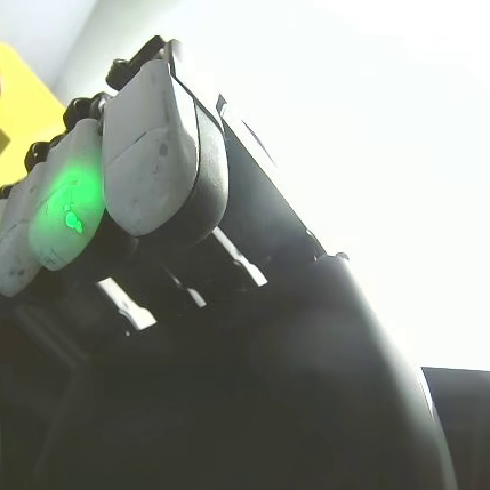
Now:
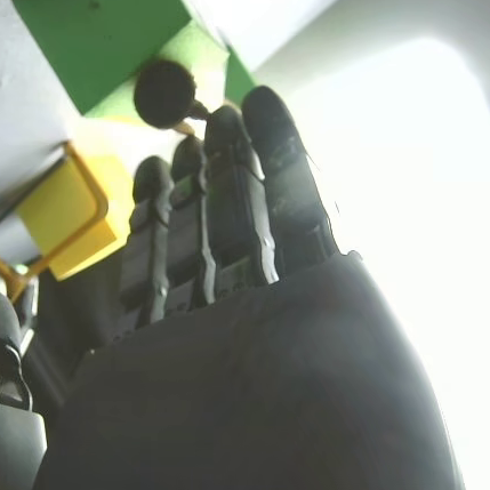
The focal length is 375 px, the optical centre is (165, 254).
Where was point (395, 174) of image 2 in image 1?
[357, 15]
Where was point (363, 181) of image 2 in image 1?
[322, 31]
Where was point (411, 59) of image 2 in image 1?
out of view
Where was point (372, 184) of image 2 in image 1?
[333, 34]
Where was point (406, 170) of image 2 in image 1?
[369, 8]
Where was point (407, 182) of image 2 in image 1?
[372, 22]
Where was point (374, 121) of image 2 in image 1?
out of view
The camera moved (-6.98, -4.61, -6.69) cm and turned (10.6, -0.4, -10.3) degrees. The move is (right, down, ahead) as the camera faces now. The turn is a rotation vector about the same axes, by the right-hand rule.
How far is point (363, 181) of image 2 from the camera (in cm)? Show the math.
Same point in image 1: (322, 31)
Lens distortion: small
Corrected for the turn = (322, 31) rotated by (-10.6, 0.4, 10.3) degrees = (341, 144)
Shift in y = 144 - 181 = -37 px
Pixels from centre = 144 - 254 = -110 px
Depth = (focal length × move down - pixels from centre × move ahead) / shift = (375 × (-4.61) - (-110) × (-6.69)) / (-37) = (-1728.75 - 735.9) / (-37) = -2464.65 / (-37) = 66.6 cm
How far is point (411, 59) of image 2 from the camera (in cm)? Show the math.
Same point in image 1: out of view, so can't triangulate
Depth by eye ≈ 56.1 cm
